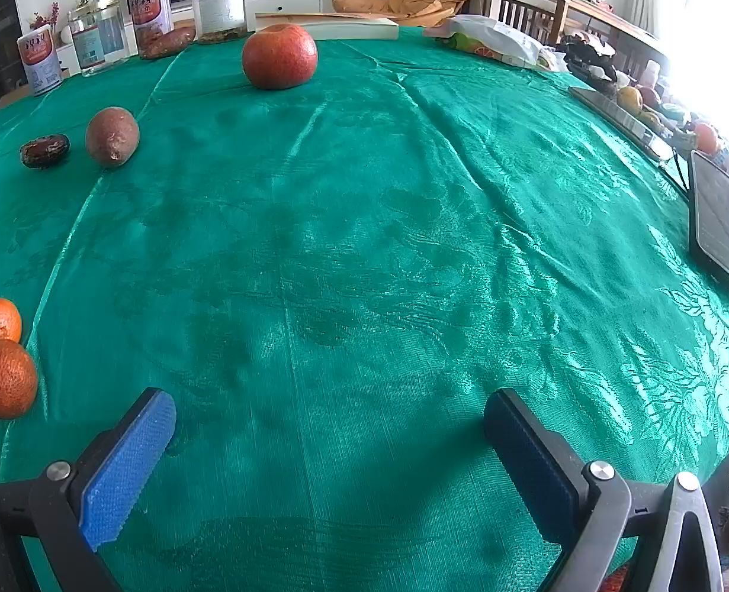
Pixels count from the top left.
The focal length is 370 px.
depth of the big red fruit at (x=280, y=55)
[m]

0.249 m

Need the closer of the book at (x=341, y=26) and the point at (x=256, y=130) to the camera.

the point at (x=256, y=130)

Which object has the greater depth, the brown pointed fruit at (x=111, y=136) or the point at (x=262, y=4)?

the point at (x=262, y=4)

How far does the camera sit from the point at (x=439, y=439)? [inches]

4.4 in

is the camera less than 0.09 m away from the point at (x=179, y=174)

nope

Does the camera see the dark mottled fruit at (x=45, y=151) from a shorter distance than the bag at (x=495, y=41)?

yep

